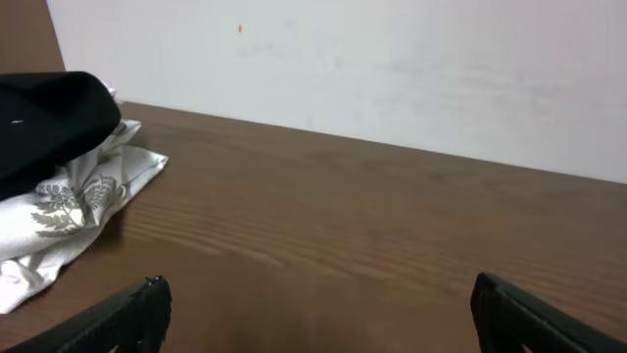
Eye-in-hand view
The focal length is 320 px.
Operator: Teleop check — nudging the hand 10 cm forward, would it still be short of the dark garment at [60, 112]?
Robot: Yep.
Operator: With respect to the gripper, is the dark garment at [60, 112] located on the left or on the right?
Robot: Left, as far as I can tell.
